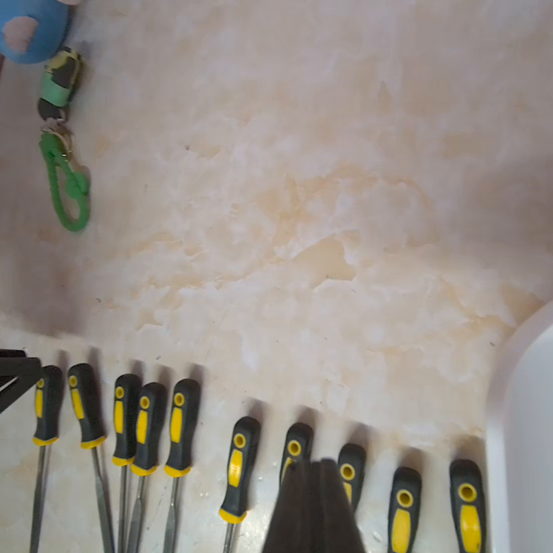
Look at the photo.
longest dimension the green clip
3.5 in.
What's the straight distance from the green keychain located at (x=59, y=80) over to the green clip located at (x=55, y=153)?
2.2 in.
